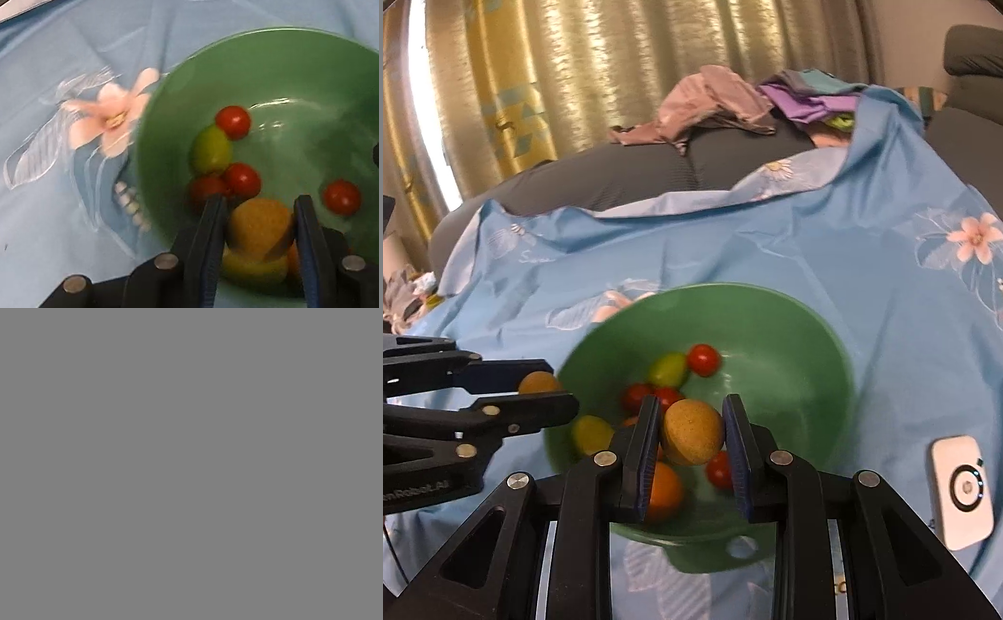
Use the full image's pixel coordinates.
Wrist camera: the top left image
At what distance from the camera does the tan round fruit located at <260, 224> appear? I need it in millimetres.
101 mm

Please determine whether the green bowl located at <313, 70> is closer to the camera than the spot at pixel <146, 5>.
yep

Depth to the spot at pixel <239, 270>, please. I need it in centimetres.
15.5 cm

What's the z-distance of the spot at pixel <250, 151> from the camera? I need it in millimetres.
253 mm

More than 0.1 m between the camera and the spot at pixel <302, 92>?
yep

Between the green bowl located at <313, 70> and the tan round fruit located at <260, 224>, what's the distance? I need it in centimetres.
18.2 cm

